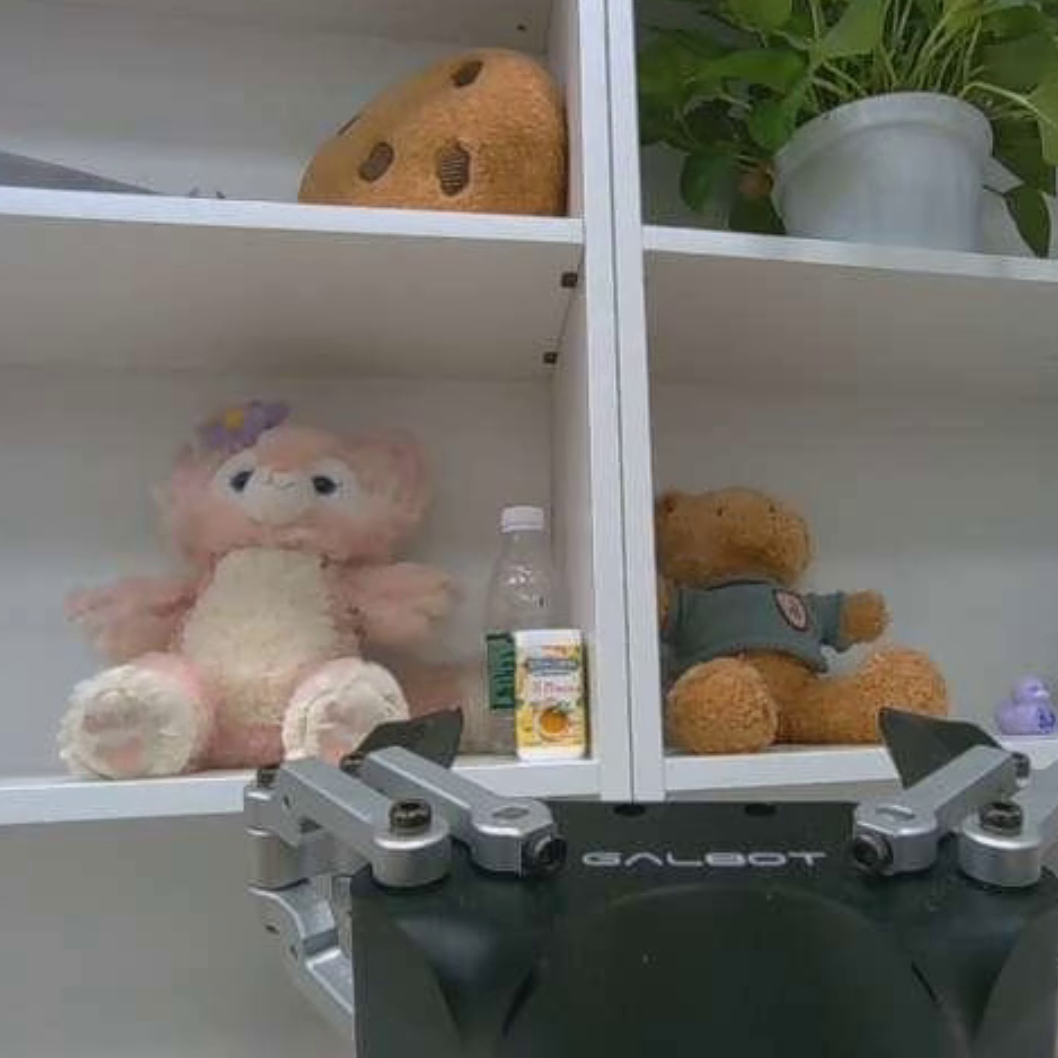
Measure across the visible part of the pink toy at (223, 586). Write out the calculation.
Real size ≈ 23.1 cm
Endpoints: (71, 601), (428, 568)
Apparent size = √((428 − 71)² + (601 − 568)²) = 359 px
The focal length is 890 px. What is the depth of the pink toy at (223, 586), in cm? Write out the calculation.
Distance = focal length × real size ÷ apparent size = 890 × 23.1 ÷ 359 = 57.3 cm
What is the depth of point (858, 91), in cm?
66.4
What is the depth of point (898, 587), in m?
0.829
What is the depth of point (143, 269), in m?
0.580
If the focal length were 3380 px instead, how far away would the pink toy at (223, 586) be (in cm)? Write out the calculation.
Distance = focal length × real size ÷ apparent size = 3380 × 23.1 ÷ 359 = 217.5 cm
